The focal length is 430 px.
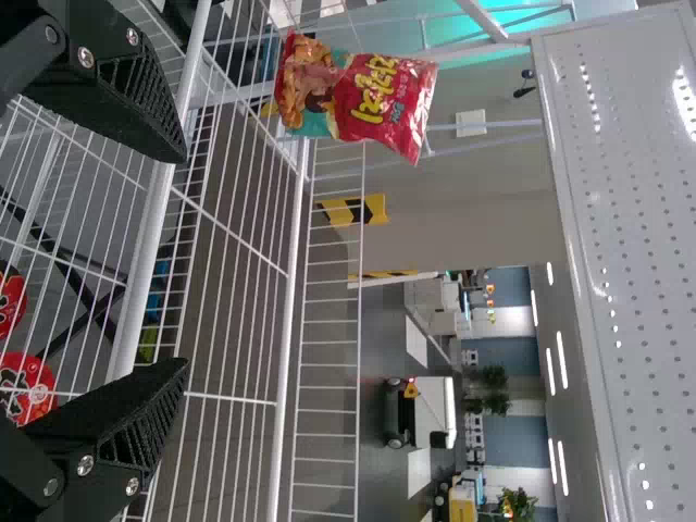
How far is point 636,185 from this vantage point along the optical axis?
487 mm

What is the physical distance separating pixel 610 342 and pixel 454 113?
154.1 cm

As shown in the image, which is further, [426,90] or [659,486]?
[426,90]

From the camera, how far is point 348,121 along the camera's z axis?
567 mm

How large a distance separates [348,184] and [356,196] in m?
0.07

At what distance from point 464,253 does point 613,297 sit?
1.69 metres

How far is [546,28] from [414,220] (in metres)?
1.19

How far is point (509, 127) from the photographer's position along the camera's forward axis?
1.71 meters

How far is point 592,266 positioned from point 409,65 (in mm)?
359

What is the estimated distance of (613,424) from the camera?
16.21 inches

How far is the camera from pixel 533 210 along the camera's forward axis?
168.7 cm

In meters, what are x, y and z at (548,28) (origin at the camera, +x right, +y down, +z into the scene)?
(0.276, -0.325, 0.598)

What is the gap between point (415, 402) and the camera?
456.5 cm

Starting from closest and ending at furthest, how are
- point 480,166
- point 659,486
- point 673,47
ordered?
point 659,486
point 673,47
point 480,166

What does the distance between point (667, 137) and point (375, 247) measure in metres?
1.59

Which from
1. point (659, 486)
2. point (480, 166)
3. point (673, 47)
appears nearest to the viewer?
point (659, 486)

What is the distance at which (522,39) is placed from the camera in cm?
60.5

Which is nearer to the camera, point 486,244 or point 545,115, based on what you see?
point 545,115

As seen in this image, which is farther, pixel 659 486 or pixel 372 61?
pixel 372 61

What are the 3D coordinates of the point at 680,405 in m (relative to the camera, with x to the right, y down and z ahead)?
(0.311, 0.140, 0.403)

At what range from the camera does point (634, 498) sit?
38.8cm

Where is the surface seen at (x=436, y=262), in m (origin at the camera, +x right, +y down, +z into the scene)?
(0.437, 0.022, 2.245)

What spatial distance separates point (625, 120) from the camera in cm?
51.8
